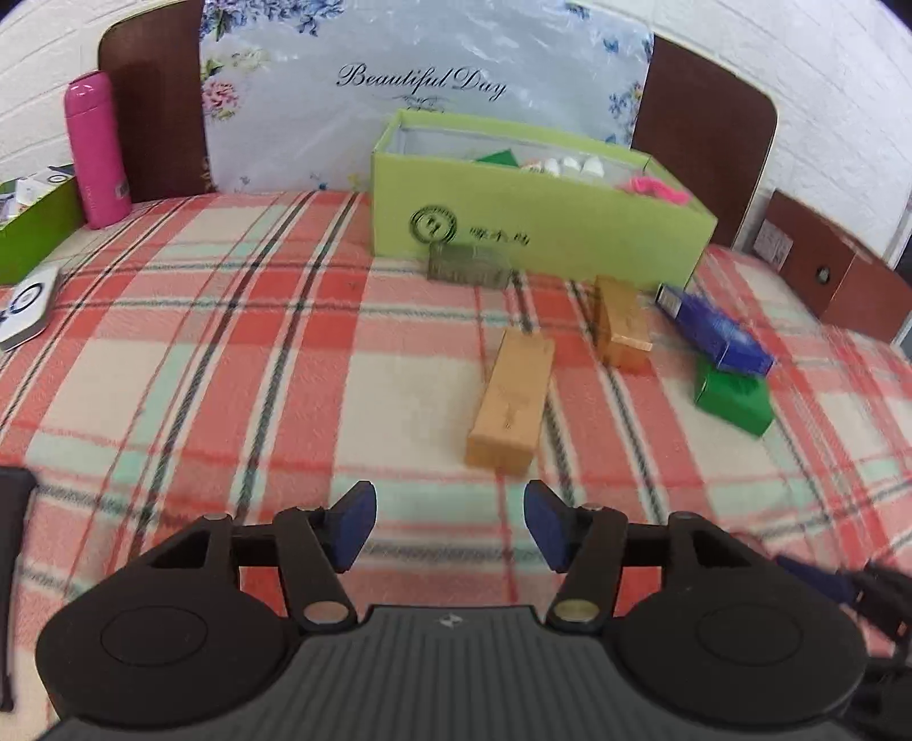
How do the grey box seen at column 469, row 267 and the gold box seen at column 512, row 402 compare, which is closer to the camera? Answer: gold box
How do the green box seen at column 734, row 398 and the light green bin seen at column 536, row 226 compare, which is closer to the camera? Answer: green box
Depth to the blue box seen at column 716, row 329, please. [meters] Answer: 0.254
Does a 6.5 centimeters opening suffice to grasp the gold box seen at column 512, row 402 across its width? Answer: Yes.
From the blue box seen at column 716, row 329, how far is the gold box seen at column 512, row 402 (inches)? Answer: 6.8
